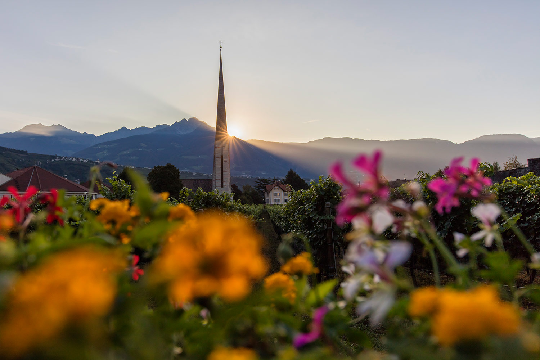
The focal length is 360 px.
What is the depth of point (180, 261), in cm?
18.1
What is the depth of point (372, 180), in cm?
21.3
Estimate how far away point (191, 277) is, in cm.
18.2
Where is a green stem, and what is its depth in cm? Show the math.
Location: (444, 251)
Opposite edges: (423, 220), (463, 280)
Span in pixels = √((463 − 423)² + (280 − 220)²) = 72 px
Actual span ≈ 4.2 cm
Depth = focal length × actual span / span in pixels = 360 × 4.2 / 72 = 21.0 cm
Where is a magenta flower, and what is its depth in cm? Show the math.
Location: (361, 190)
Opposite edges: (342, 224), (378, 151)
Span in pixels = √((378 − 342)² + (224 − 151)²) = 81 px
Actual span ≈ 4.8 cm
Depth = focal length × actual span / span in pixels = 360 × 4.8 / 81 = 21.3 cm
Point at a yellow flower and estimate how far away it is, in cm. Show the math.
Location: (210, 258)
Opposite edges: (150, 274), (260, 246)
Span in pixels = √((260 − 150)² + (274 − 246)²) = 114 px
Actual span ≈ 5.8 cm
Depth = focal length × actual span / span in pixels = 360 × 5.8 / 114 = 18.3 cm
